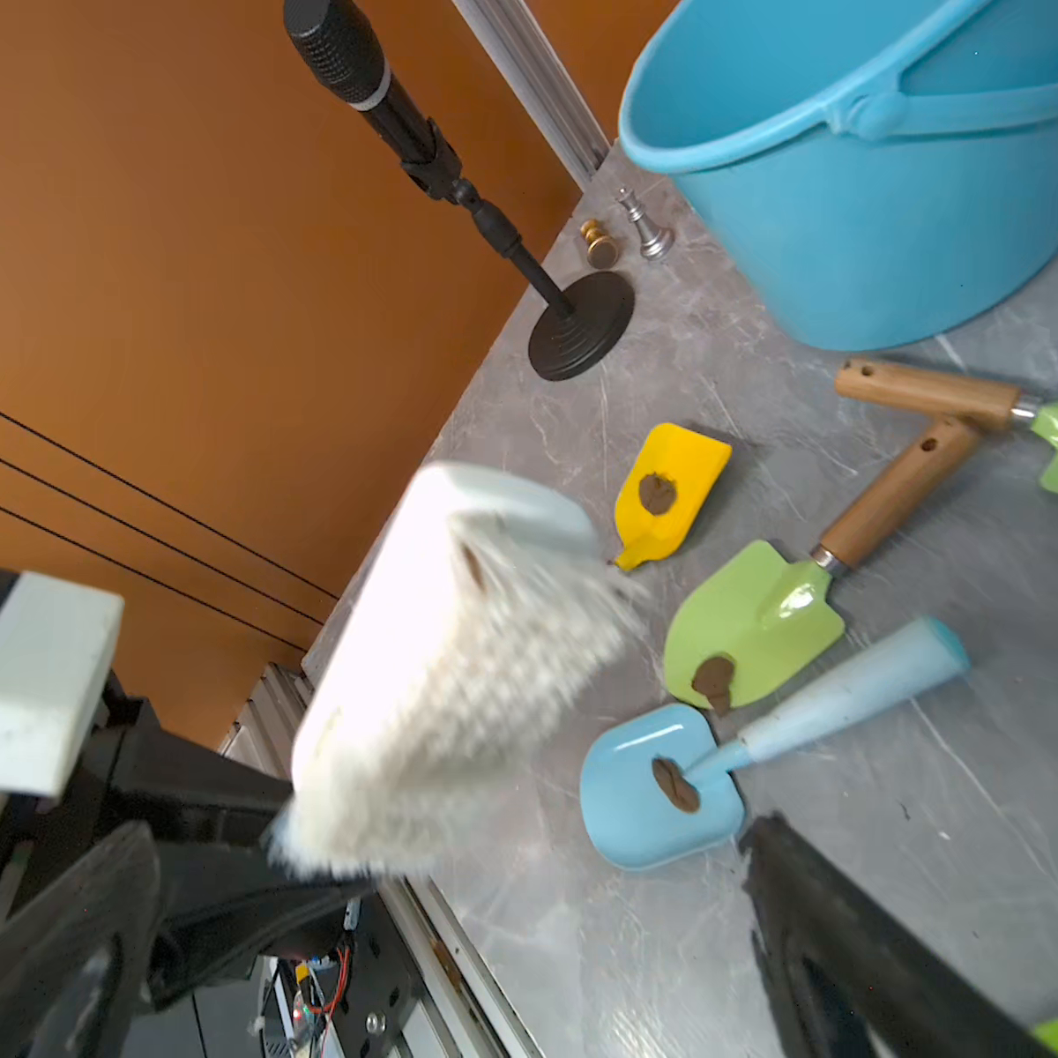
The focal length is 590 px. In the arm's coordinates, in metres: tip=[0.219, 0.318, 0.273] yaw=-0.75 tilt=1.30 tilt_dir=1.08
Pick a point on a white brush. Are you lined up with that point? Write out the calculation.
White brush: pixel (450, 659)
Going straight down, the gripper lands at: (899, 1003)
Error right in the image ~ 0.017 m, ignoring height (the point only appears left of the landing spot because of the viewpoint)
Error up in the image ~ 0.019 m
Image right, in the arm's axes = (cos(yaw), sin(yaw)) = (cos(-0.75), sin(-0.75)) = (0.732, -0.682)
Image up, in the arm's axes = (-sin(yaw), cos(yaw)) = (0.682, 0.732)
Move = error right * image right + error up * image up = 0.017 * (0.732, -0.682) + 0.019 * (0.682, 0.732) = (0.025, 0.002) m
Goal = tip + move = (0.219, 0.318) + (0.025, 0.002) = (0.244, 0.320) m
Distance to move = sqrt(0.025**2 + 0.002**2) = 0.025 m
Lined up (within 0.02 m)? 0.025 >= 0.02, so no
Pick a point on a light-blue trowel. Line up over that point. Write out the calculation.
Light-blue trowel: pixel (658, 786)
Going straight down, the gripper lands at: (899, 1003)
Error right in the image ~ -0.077 m
Error up in the image ~ 0.094 m
Image right, in the arm's axes = (cos(yaw), sin(yaw)) = (cos(-0.75), sin(-0.75)) = (0.732, -0.682)
Image up, in the arm's axes = (-sin(yaw), cos(yaw)) = (0.682, 0.732)
Move = error right * image right + error up * image up = -0.077 * (0.732, -0.682) + 0.094 * (0.682, 0.732) = (0.008, 0.121) m
Goal = tip + move = (0.219, 0.318) + (0.008, 0.121) = (0.227, 0.439) m
Distance to move = sqrt(0.008**2 + 0.121**2) = 0.121 m
Lined up to begin with (within 0.02 m)? 0.121 >= 0.02, so no
